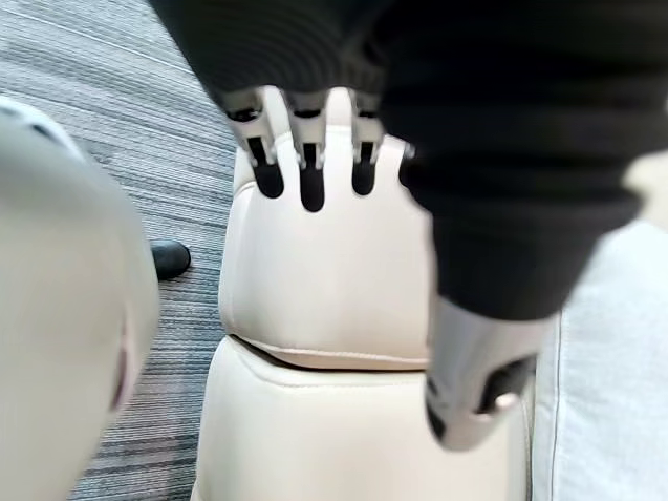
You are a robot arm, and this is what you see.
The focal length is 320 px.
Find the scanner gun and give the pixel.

can't see any scanner gun

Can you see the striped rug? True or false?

true

